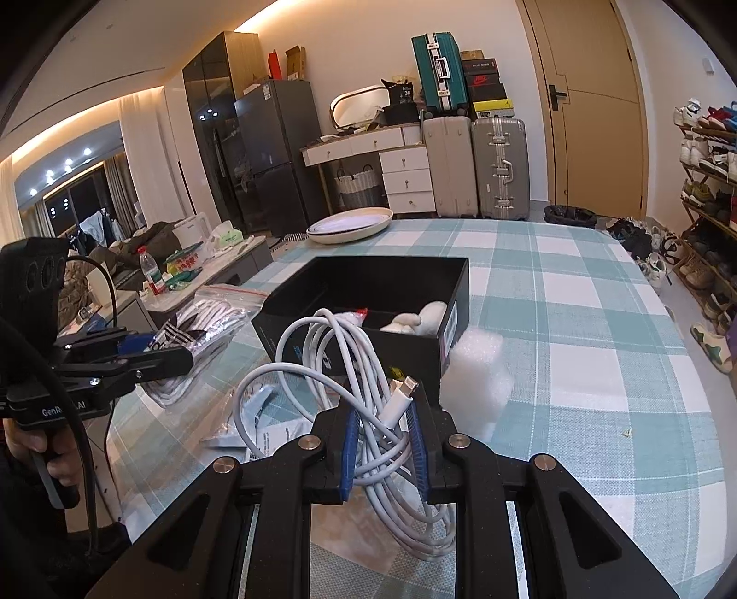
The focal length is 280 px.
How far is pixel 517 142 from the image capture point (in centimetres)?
131.1

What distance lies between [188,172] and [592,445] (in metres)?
3.804

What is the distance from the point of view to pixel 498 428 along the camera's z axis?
0.604ft

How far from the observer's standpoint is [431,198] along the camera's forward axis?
5.931 feet

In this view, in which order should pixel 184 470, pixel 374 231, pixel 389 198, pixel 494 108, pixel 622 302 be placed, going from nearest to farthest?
pixel 184 470, pixel 622 302, pixel 374 231, pixel 494 108, pixel 389 198

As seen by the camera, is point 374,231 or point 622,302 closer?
point 622,302

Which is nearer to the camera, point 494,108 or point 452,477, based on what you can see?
point 452,477

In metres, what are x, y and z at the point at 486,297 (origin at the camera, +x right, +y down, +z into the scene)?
(0.124, -0.026, 0.321)

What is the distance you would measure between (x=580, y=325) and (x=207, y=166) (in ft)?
11.219

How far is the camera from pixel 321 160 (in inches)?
74.89

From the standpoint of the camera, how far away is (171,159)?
232.5 cm

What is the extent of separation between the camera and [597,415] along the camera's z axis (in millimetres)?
165

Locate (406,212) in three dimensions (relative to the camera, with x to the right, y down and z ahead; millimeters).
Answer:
(174, -775, 1958)

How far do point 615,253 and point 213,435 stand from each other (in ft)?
2.046

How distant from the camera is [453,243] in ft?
1.555

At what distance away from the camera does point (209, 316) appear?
17.4 cm

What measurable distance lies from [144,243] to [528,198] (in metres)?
2.739

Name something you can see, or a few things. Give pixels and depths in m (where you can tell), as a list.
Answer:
- coiled white charging cable (350, 367)
- small white soft toy (423, 317): 0.265 m
- black box (453, 317): 0.200 m
